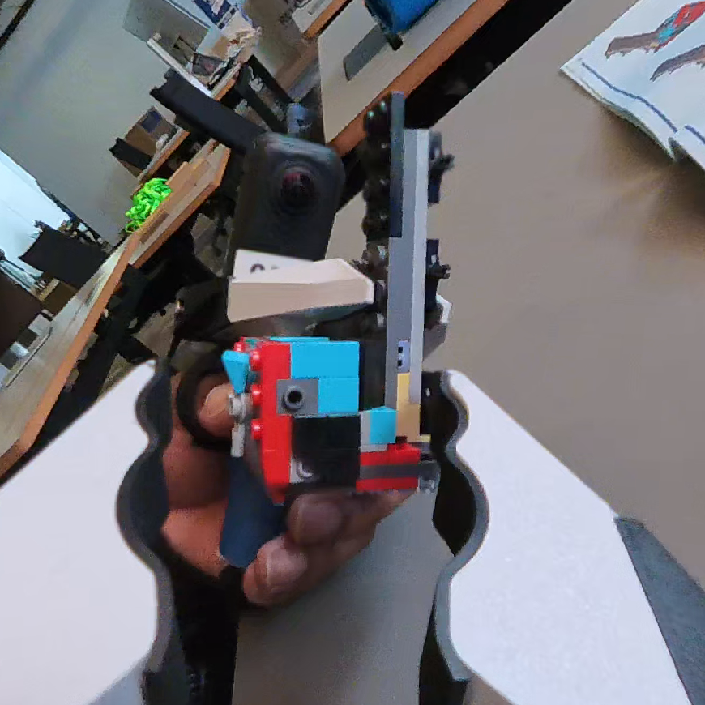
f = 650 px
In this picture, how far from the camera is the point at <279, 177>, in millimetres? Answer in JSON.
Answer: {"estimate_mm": 299}
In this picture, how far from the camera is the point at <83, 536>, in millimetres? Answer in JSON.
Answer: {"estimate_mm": 82}
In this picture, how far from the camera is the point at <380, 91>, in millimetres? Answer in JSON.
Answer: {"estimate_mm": 1046}
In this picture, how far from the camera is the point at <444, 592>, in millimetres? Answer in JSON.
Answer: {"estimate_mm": 78}
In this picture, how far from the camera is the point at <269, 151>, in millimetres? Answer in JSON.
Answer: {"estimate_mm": 296}
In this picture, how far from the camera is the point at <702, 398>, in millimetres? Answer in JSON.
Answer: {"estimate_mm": 223}
